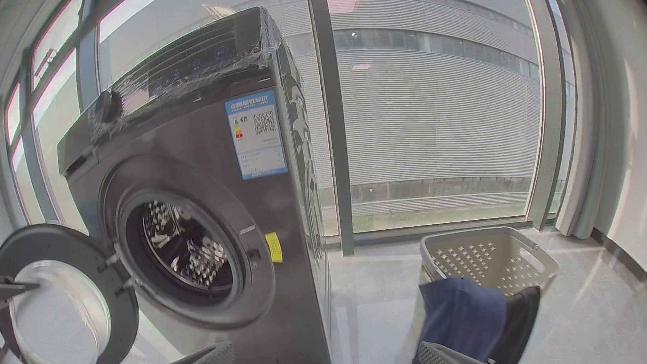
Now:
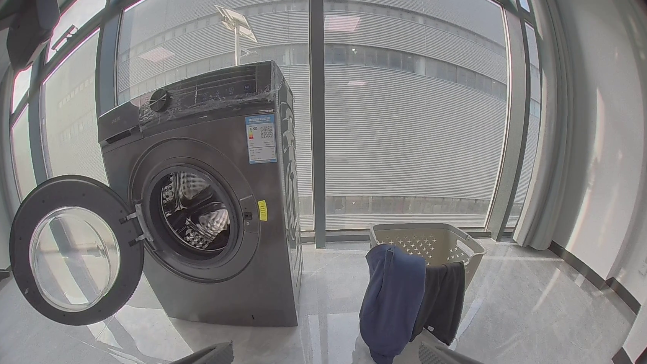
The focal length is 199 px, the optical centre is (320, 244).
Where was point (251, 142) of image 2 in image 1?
[241, 144]
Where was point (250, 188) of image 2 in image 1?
[250, 216]
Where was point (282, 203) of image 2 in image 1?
[303, 234]
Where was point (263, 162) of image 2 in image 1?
[265, 175]
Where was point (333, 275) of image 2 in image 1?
[367, 291]
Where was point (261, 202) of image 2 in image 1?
[270, 236]
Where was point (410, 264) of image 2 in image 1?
[488, 305]
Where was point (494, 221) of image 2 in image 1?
[535, 208]
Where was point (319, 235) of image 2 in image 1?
[345, 240]
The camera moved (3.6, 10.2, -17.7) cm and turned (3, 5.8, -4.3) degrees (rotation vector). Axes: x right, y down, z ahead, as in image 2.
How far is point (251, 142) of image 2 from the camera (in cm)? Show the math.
Match in image 1: (241, 144)
Lens distortion: too large to triangulate
Estimated depth ~ 41.7 cm
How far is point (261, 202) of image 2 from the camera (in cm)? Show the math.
Match in image 1: (270, 236)
Lens distortion: small
With the camera's turn undone = (270, 236) rotated by (-3, -5.8, 4.3) degrees = (248, 242)
Shift in y = 242 - 202 = 40 px
Pixels from centre = 242 - 244 = -2 px
Depth = (focal length * move down - pixels from centre * move ahead) / shift = (199 * 10.2 - (-2) * (-17.7)) / 40 = (2029.8 - 35.4) / 40 = 1994.4 / 40 = 49.9 cm
